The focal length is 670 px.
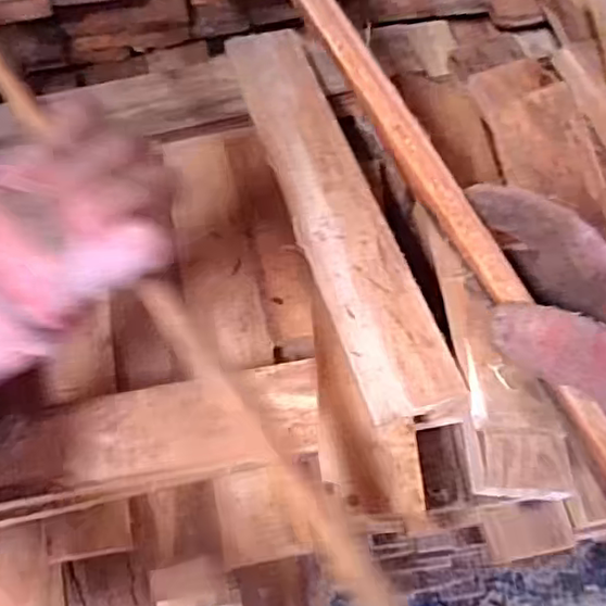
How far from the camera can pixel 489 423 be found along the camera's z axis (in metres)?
0.439

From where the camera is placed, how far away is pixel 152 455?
1.521ft

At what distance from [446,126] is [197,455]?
1.107ft

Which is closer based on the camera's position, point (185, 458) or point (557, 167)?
point (185, 458)

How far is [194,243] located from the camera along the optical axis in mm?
582

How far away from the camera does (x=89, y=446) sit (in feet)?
1.516

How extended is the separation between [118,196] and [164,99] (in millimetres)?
319

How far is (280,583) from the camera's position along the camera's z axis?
0.485 meters

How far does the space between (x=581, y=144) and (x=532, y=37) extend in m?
0.283

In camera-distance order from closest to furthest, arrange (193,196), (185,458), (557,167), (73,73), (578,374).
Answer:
(578,374) < (185,458) < (557,167) < (193,196) < (73,73)

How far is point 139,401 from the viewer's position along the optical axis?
48.2 centimetres

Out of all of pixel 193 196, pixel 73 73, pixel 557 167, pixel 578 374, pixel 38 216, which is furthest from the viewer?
pixel 73 73

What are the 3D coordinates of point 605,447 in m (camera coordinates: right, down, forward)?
(0.121, 0.058, 0.282)

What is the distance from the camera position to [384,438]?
445 mm

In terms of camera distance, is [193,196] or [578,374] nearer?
[578,374]

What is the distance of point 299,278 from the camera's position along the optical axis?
0.570m

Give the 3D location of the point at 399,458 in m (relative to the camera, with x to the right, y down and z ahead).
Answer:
(0.060, 0.100, 0.437)

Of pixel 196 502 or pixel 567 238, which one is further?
pixel 196 502

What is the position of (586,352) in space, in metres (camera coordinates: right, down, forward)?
(0.111, 0.019, 0.275)

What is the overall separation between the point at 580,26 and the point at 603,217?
25.3 cm

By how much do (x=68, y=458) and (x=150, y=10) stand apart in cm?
43.9

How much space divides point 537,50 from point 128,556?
0.648 meters

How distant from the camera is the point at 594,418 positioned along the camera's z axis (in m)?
0.286
